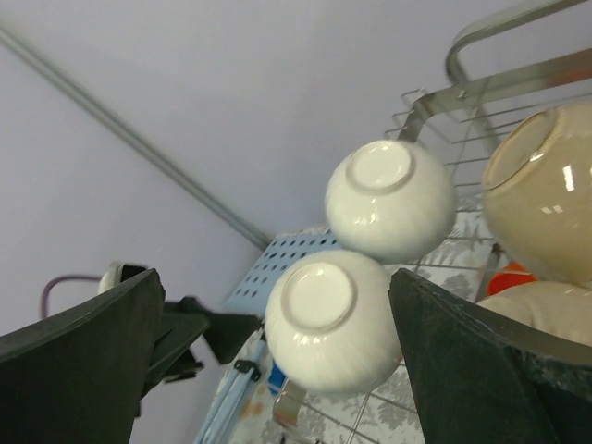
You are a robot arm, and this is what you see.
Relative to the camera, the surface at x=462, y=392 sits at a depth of 9 cm.
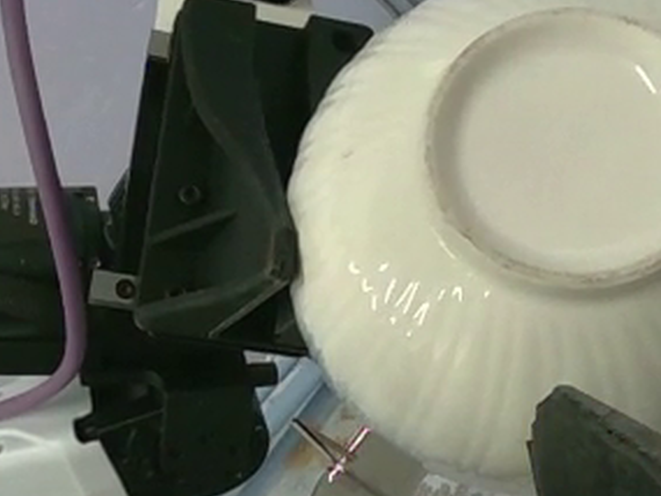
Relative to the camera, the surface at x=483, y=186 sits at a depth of 20 cm.
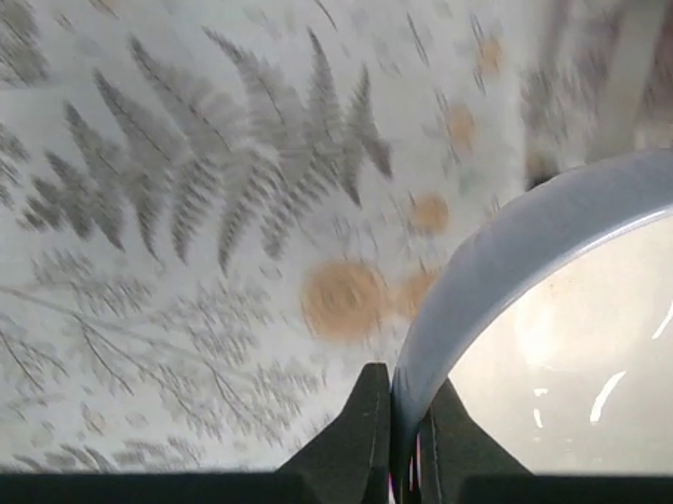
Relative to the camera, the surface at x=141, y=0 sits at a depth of 27 cm.
